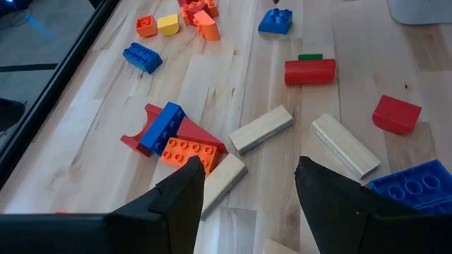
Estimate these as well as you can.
the orange brick @ (146, 24) in-plane end effector correction = left by 161 mm; up by 94 mm
required lateral move for the orange block @ (181, 149) = left
sideways offset of the red cylinder @ (306, 71) from fingertips = right by 88 mm
the red cylinder @ (306, 71) vertical misalignment, end effector frame = up by 25 mm
the red block @ (396, 113) along-axis offset from the fingertips = 135 mm
L/R of the red block @ (396, 113) w.r.t. gripper = right
